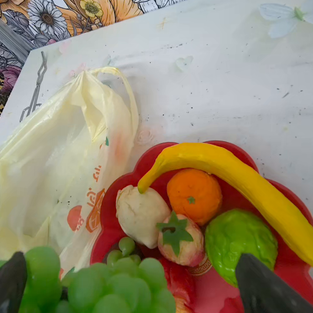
In the end effector's frame, the red plate at [216, 305]'s up/down displacement from the approach line is 18.0 centimetres down.
The left-right offset of the red plate at [216, 305] with respect to the end effector is 10.0 centimetres to the right.
